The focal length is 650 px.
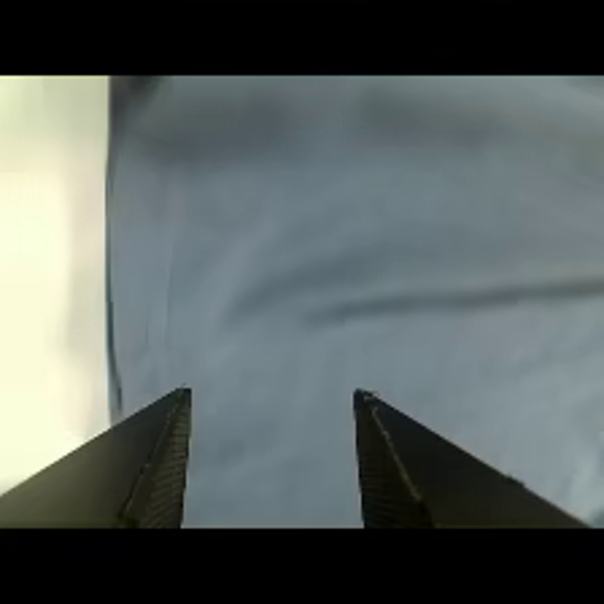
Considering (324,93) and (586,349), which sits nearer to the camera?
(324,93)

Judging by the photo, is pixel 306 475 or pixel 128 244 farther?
pixel 306 475

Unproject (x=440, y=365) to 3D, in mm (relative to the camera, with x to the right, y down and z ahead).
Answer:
(73, 24, 297)

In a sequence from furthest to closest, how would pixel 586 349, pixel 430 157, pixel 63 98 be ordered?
pixel 586 349 → pixel 430 157 → pixel 63 98

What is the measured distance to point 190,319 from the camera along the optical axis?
0.735 feet

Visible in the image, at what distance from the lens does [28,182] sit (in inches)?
7.15

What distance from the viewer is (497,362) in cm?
31.7

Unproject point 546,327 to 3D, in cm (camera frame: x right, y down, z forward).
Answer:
(13.2, 0.8, 32.4)

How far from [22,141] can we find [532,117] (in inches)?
7.60

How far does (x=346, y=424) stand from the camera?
0.283 m

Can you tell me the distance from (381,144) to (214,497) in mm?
153

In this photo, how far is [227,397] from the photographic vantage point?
0.246 meters

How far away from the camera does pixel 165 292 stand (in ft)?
0.706

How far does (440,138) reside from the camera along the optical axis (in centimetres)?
24.3

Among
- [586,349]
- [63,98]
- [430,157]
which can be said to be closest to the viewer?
[63,98]

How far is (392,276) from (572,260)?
0.359ft

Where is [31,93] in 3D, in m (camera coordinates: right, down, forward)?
(-0.067, -0.059, 0.173)

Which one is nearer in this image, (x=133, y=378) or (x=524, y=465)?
(x=133, y=378)

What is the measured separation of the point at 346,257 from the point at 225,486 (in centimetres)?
10.5

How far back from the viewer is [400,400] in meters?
0.294

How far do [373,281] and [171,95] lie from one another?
108 mm

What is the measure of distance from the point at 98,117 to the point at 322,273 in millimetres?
99

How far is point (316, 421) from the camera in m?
0.274
